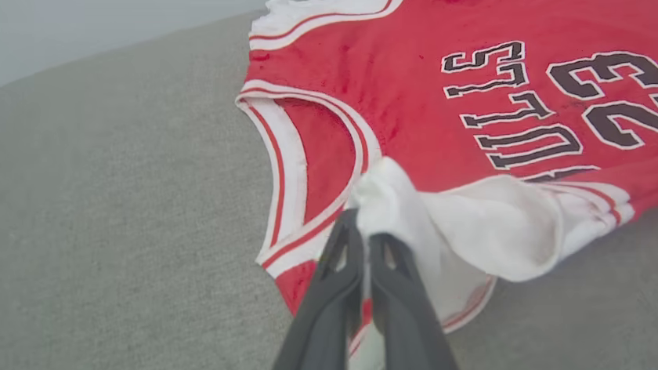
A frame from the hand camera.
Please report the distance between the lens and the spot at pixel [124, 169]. In this image, the depth of the spot at pixel [124, 169] is roughly 0.289 m.
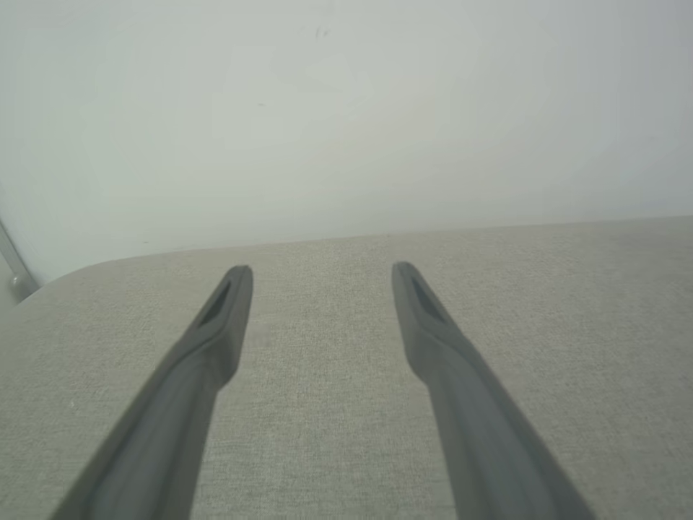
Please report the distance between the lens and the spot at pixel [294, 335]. In this image, the depth of the spot at pixel [294, 335] is roughly 0.301 m.
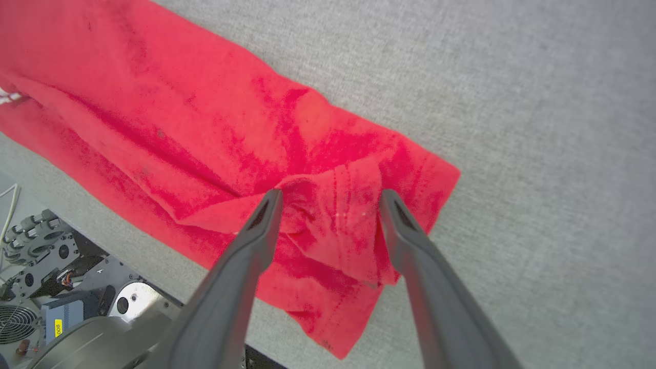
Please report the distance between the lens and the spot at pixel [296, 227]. In this image, the depth of the spot at pixel [296, 227] is roughly 0.130 m.
